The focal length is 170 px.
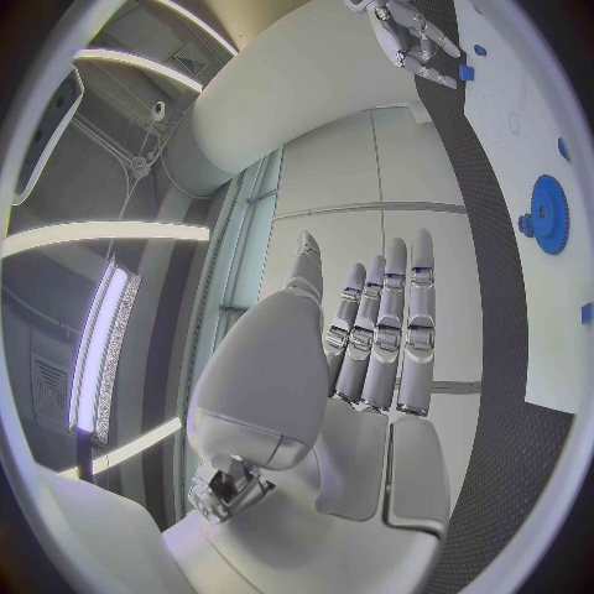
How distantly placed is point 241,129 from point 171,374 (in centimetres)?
212.1

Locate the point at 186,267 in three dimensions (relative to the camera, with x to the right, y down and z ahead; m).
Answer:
(-1.365, -0.299, 1.718)

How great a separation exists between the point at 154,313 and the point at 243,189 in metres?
1.621

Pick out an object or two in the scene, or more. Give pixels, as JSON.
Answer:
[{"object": "gear", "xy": [547, 214]}]

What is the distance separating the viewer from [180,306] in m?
1.669

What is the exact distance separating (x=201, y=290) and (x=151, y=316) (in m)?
0.657

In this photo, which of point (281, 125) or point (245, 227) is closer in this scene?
point (281, 125)

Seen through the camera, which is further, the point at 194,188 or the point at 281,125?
the point at 194,188

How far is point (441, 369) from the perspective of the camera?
66.3 centimetres

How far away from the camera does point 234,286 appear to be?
1.945m

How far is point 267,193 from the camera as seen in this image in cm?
195.0

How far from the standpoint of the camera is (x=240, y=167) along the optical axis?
1429 mm

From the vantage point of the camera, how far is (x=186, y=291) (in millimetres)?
1665

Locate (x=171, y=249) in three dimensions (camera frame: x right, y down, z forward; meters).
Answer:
(-1.490, -0.460, 1.567)

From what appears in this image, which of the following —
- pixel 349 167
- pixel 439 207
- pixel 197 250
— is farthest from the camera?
pixel 197 250

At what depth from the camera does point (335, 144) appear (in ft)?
3.686

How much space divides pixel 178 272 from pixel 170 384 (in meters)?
1.047

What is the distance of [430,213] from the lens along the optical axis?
0.762 metres
